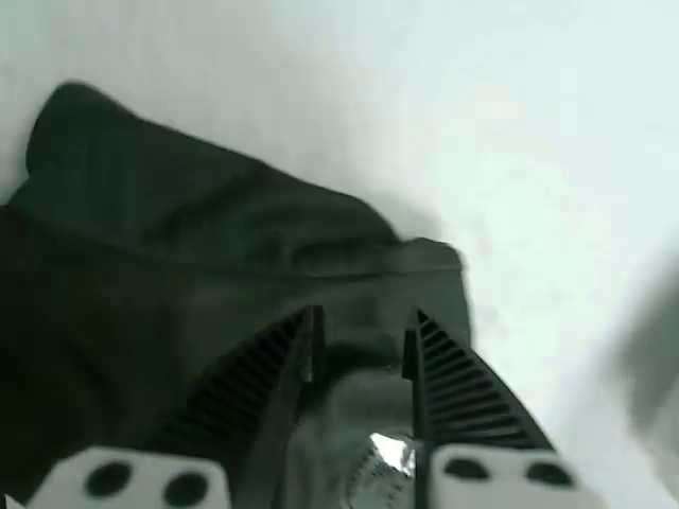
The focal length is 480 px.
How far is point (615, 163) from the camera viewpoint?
161mm

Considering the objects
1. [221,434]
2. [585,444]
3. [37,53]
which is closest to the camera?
[221,434]

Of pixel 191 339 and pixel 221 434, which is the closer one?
pixel 221 434

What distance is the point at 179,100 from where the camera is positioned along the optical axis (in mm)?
153

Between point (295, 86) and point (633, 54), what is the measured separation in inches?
4.33

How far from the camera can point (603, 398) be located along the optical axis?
7.01 inches

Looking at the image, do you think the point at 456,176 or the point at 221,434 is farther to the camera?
the point at 456,176

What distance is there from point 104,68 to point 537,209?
14.8 cm

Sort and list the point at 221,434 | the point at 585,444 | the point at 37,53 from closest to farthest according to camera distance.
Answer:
1. the point at 221,434
2. the point at 37,53
3. the point at 585,444

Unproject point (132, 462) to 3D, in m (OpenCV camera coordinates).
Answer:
(-0.033, 0.032, 0.073)

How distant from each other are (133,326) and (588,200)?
158 millimetres

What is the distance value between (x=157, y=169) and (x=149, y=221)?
1.7 centimetres

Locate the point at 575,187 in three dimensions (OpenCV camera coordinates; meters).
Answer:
(0.076, -0.023, 0.162)

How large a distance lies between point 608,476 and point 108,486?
18.5cm

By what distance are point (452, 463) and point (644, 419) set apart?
0.14m

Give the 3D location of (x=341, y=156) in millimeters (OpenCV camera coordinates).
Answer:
(-3, -33, 158)

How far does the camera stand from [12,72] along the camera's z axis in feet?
0.49

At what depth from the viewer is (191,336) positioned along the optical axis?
6.27 inches

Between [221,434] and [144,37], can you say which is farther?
[144,37]

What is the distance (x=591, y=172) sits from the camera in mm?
161

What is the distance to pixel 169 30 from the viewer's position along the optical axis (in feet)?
0.49

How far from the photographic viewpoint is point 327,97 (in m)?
0.15

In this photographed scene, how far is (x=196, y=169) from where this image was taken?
0.15 metres
